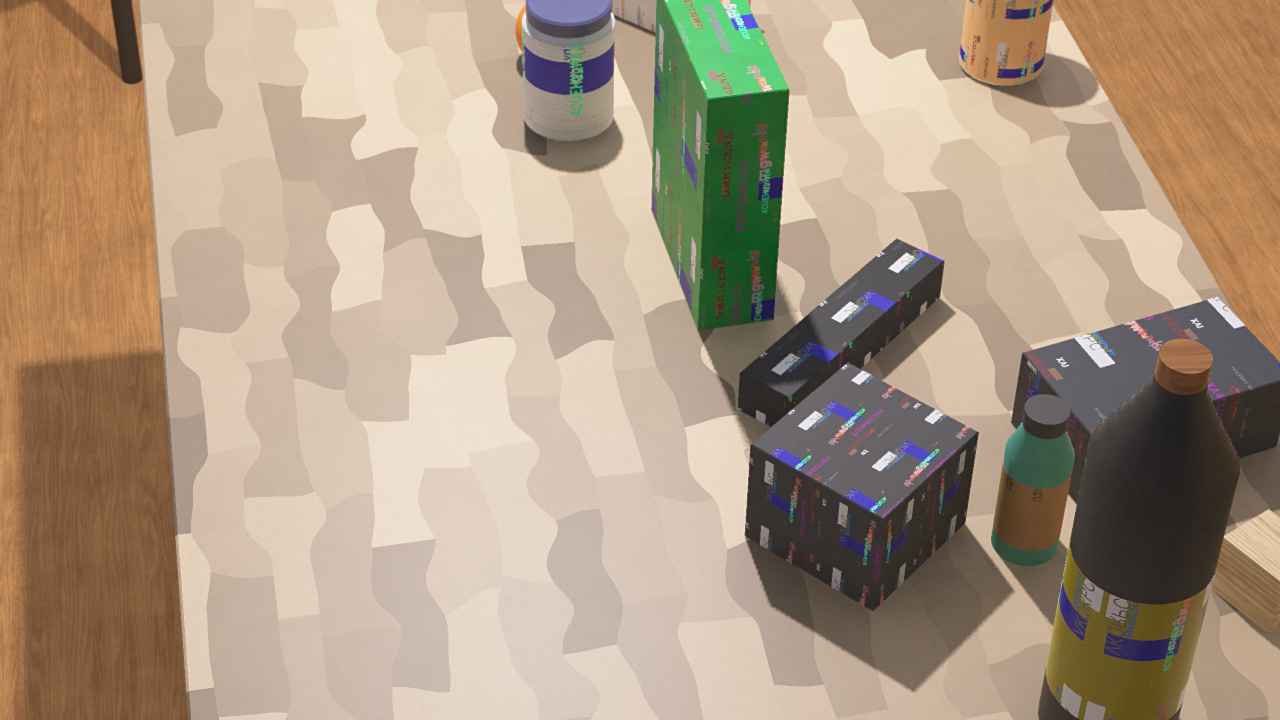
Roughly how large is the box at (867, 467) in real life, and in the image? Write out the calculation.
Actual span ≈ 13.9 cm
Edges: (806, 571), (909, 396)
Span in pixels = √((909 - 806)² + (571 - 396)²) = 203 px
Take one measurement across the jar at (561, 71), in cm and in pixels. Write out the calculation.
Actual span ≈ 7.4 cm
Edges: (523, 71), (613, 71)
Span in pixels = 613 - 523 = 90 px
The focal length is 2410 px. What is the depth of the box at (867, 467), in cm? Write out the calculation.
Distance = focal length × actual span / span in pixels = 2410 × 13.9 / 203 = 165.0 cm
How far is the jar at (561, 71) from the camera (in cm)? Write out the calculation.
Distance = focal length × actual span / span in pixels = 2410 × 7.4 / 90 = 198.2 cm
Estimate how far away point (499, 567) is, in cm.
165.2
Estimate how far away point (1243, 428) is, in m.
1.72
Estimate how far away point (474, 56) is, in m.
2.12
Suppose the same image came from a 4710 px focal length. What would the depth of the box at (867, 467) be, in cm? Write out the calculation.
Distance = focal length × actual span / span in pixels = 4710 × 13.9 / 203 = 322.5 cm
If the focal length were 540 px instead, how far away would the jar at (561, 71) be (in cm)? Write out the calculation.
Distance = focal length × actual span / span in pixels = 540 × 7.4 / 90 = 44.4 cm
